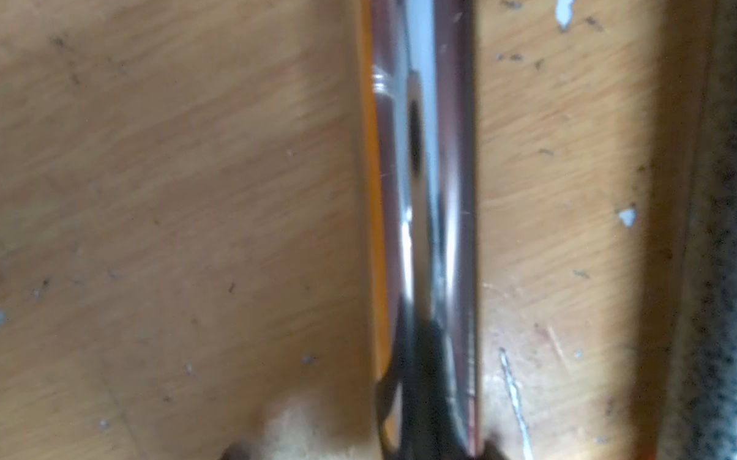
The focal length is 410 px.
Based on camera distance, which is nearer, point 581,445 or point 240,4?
point 240,4

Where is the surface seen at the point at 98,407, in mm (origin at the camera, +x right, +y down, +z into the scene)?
(-59, 36, 87)

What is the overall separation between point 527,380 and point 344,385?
40 millimetres

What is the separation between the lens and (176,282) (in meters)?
0.083

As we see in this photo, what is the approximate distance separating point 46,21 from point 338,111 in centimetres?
5.5

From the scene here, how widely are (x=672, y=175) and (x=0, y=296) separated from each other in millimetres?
140

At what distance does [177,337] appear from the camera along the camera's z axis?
8.5 centimetres

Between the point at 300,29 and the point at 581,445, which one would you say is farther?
the point at 581,445

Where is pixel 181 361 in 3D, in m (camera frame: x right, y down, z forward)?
(-0.040, 0.026, 0.086)

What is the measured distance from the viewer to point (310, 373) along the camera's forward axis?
8.8 cm

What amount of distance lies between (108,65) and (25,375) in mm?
63

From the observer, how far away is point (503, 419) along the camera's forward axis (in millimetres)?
94

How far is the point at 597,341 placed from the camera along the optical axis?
0.092m

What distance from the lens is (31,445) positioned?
88mm

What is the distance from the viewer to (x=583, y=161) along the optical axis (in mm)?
85

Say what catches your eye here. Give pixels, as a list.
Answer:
- chrome shaft (420, 111)

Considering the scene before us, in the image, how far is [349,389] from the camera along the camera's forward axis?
3.52 inches
